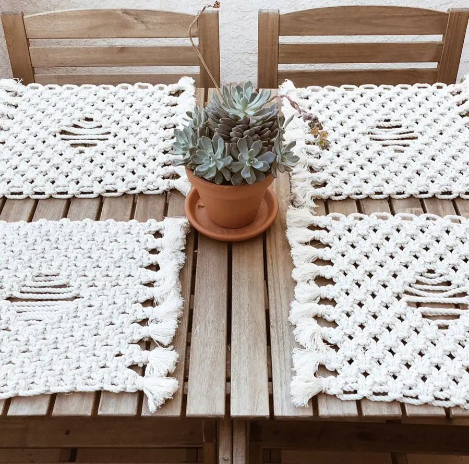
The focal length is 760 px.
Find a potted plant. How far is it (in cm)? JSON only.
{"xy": [236, 150], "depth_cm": 115.7}
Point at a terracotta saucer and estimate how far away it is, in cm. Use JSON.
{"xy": [231, 234], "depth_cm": 127.4}
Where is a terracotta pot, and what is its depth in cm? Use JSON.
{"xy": [230, 200], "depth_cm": 121.5}
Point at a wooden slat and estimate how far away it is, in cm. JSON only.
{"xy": [282, 306], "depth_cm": 119.5}
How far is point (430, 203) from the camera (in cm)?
133.6
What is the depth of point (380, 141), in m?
1.449
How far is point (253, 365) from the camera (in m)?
1.127
